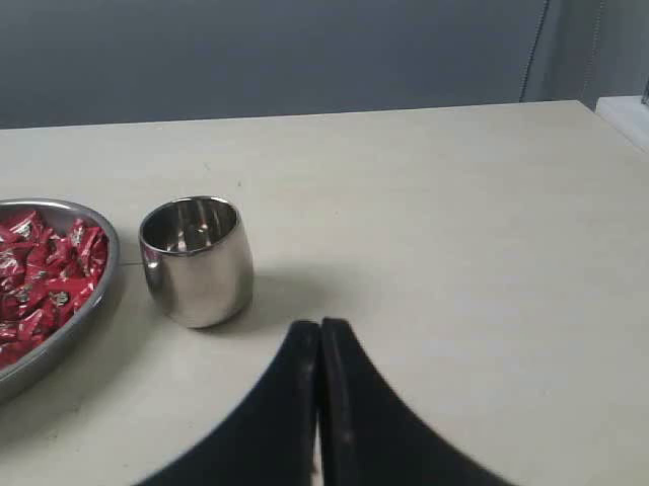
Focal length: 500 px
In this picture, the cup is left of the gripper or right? Left.
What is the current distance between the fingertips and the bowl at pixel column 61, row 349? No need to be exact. 26 cm.
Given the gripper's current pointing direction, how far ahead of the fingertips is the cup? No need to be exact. 19 cm.
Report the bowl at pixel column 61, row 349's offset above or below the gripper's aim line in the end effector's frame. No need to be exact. 12 cm down.
